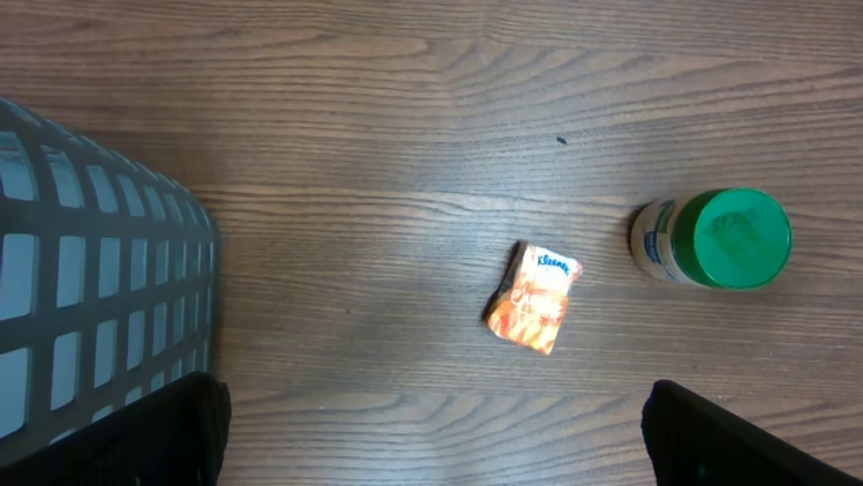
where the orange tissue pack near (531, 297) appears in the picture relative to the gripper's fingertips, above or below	Above.
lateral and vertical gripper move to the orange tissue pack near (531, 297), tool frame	0.073 m to the right / 0.106 m down.
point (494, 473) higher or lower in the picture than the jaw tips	Lower.
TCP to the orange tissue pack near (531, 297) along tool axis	0.203 m.
